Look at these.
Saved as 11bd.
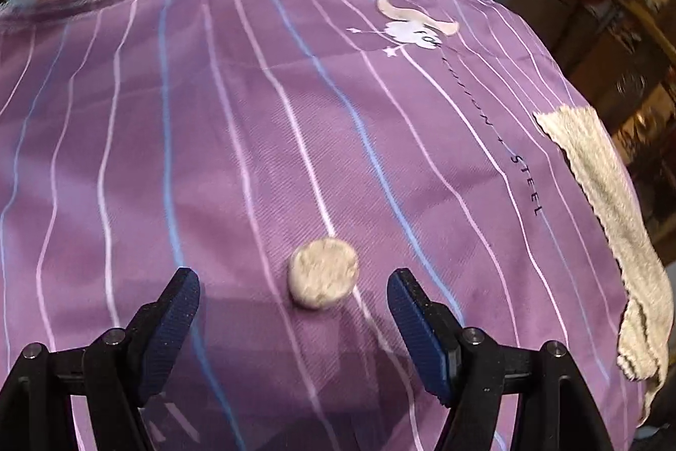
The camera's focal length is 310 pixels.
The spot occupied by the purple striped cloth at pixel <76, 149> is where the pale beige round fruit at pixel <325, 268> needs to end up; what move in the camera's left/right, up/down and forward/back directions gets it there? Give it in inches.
6.4 to the left, 2.4 up, 1.7 forward
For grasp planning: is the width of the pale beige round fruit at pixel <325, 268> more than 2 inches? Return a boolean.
false
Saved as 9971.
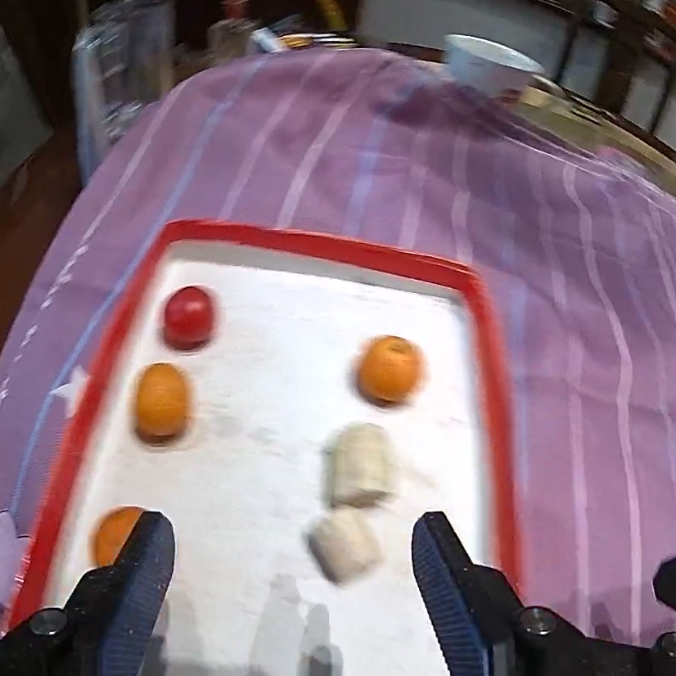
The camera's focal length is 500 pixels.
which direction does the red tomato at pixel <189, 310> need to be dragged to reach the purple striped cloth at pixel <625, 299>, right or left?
right
